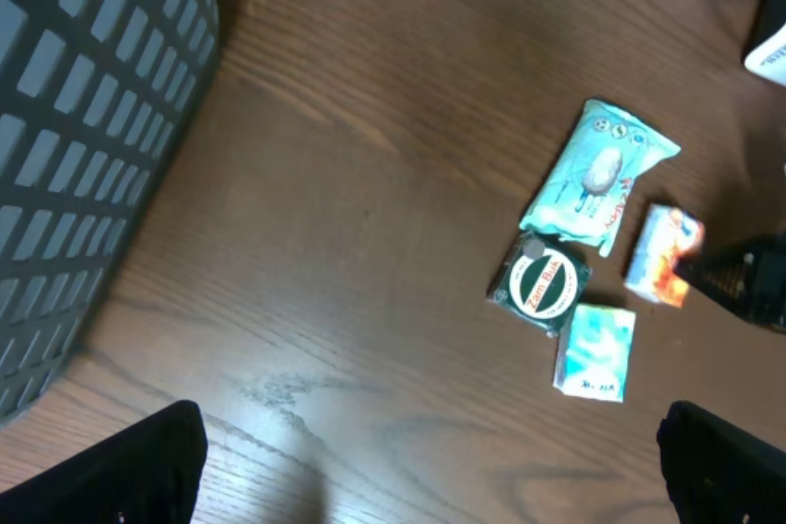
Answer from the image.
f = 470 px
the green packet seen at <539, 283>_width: 2.6 in
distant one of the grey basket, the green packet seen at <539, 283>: The green packet
